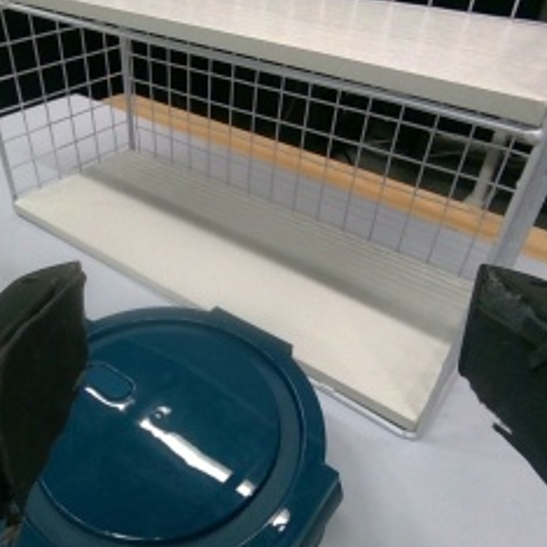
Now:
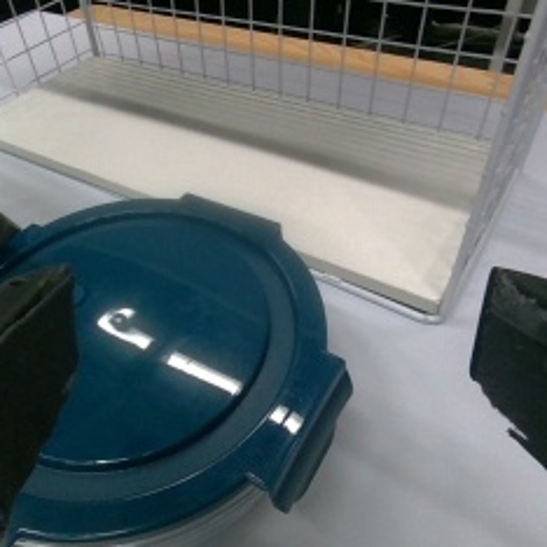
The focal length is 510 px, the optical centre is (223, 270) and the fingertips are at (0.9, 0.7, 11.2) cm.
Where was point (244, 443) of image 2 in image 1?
[250, 541]
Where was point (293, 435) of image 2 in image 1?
[291, 537]
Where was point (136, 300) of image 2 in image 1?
[173, 398]
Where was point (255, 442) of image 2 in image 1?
[260, 541]
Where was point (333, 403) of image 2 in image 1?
[325, 510]
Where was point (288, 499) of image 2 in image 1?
out of view
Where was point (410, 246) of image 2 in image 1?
[395, 367]
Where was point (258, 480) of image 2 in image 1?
out of view
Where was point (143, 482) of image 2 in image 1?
out of view
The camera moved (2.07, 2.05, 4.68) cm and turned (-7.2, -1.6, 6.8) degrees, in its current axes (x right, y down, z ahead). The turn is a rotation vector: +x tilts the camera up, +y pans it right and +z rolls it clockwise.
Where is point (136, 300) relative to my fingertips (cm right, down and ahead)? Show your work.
Same point in image 1: (173, 398)
Lens distortion: small
Corrected for the turn = (173, 398) rotated by (7.2, 1.6, -6.8) degrees = (200, 336)
Shift in x = 200 - 136 = 64 px
Pixels from centre = 200 - 223 = -23 px
Depth = (focal length · move right - pixels from centre · move ahead) / shift = (510 · 2.07 - (-23) · 4.68) / 64 = (1055.7 - (-107.64)) / 64 = 1163.34 / 64 = 18.2 cm
Right of the camera = (x - centre x) · depth / focal length = (136 - 223) · 18.2 / 510 = -3.1 cm
Down from the camera = (y - centre y) · depth / focal length = (300 - 270) · 18.2 / 510 = 1.1 cm
Offset = (right, down, depth) - fingertips = (-3.1, 1.1, 18.2) - (0.9, 0.7, 11.2) = (-4.0, 0.4, 7.0) cm
Between the fingers? no
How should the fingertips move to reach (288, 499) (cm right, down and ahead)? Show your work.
Same point in image 1: out of view, so can't triangulate
Estimated depth ≈ 14.4 cm
Right of the camera = (x - centre x) · depth / focal length = (288 - 223) · 14.4 / 510 = 1.8 cm
Down from the camera = (y - centre y) · depth / focal length = (499 - 270) · 14.4 / 510 = 6.5 cm
Offset = (right, down, depth) - fingertips = (1.8, 6.5, 14.4) - (0.9, 0.7, 11.2) = (0.9, 5.8, 3.2) cm
Between the fingers? no
